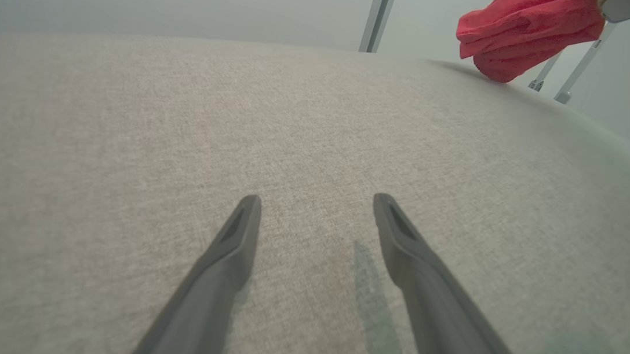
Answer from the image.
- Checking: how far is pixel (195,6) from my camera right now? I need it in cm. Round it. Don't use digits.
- fifty-four centimetres
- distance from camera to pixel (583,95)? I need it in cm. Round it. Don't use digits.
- one hundred eight centimetres
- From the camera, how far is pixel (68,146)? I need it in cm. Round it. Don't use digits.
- twelve centimetres
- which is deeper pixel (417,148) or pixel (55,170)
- pixel (417,148)
